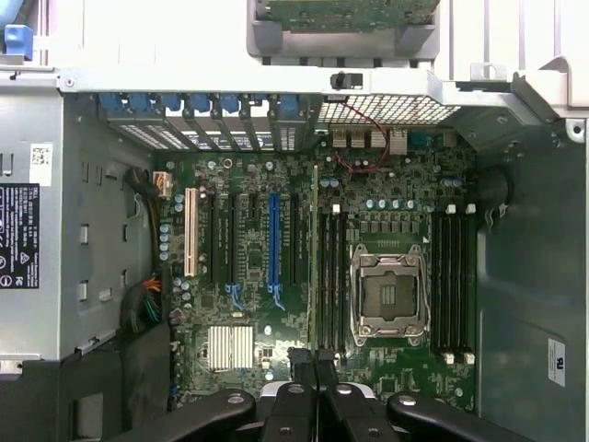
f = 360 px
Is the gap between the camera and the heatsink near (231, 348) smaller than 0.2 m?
no
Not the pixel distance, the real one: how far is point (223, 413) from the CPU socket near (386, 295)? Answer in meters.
Around 0.30 m.
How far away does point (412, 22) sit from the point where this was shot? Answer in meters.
Roughly 0.34 m.
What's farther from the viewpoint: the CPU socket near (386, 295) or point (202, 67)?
The CPU socket near (386, 295) is the farther one.
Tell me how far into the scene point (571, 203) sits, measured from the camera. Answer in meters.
It's roughly 0.24 m from the lens.
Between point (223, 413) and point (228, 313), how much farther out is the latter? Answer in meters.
Estimated 0.28 m.
